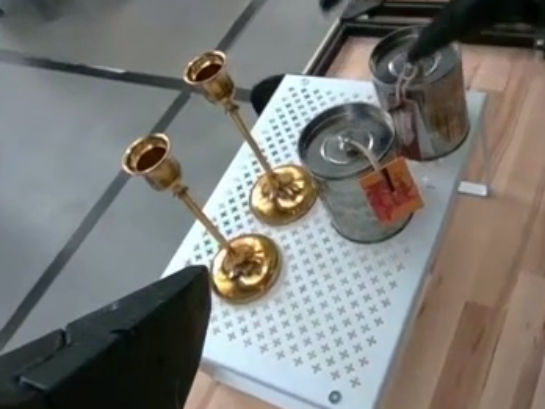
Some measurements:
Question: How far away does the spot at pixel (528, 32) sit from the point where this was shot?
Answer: 0.68m

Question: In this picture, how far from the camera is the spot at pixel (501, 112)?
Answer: 0.64m

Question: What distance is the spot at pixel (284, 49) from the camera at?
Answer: 2.44m

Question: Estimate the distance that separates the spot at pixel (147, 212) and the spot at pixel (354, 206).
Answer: 1.78m

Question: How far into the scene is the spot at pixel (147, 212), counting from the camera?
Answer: 2.07m

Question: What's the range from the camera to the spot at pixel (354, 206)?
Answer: 0.38m

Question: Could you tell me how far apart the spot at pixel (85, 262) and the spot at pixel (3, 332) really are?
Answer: 0.36m

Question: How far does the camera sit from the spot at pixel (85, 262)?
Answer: 2.03m

